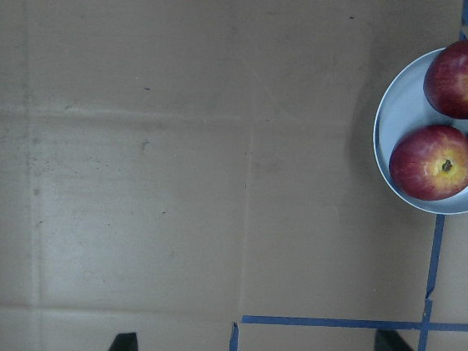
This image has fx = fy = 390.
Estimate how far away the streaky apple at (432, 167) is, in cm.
39.5
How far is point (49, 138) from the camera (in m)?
0.439
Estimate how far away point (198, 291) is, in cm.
47.0
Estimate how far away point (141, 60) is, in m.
0.428
